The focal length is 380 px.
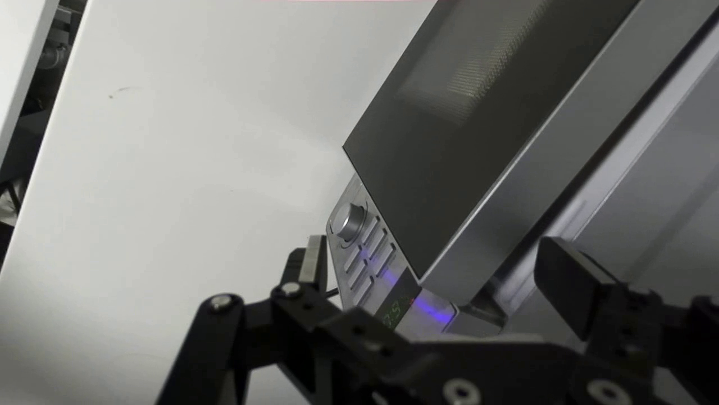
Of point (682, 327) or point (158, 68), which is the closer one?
point (682, 327)

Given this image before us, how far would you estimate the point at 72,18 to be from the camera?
0.488 metres

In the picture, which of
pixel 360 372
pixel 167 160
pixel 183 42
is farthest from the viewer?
pixel 167 160

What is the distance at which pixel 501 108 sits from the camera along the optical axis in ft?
0.585

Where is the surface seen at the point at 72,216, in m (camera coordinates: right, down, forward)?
(-0.274, 0.014, 0.376)

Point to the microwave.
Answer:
(517, 172)

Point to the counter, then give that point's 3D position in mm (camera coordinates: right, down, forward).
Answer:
[196, 168], at (-154, -33, 378)

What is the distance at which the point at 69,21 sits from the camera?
0.487m

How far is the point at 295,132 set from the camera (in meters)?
0.381

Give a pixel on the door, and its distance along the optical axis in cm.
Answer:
(471, 135), 19.0 cm

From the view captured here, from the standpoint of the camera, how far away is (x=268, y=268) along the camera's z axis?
16.94 inches

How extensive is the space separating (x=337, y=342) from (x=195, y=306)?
39.8 cm

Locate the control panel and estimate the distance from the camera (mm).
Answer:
[373,255], 269 mm

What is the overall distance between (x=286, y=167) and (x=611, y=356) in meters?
0.341

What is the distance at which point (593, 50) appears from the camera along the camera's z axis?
0.143 m

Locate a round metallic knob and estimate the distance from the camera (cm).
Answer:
(348, 220), 31.6 cm

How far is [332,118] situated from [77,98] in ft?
0.746

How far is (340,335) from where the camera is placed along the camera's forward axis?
8.8 cm

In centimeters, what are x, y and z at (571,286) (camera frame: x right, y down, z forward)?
(7.5, 2.9, 13.3)

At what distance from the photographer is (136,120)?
35.4 centimetres

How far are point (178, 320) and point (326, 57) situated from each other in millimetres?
329

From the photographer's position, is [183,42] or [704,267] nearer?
[704,267]
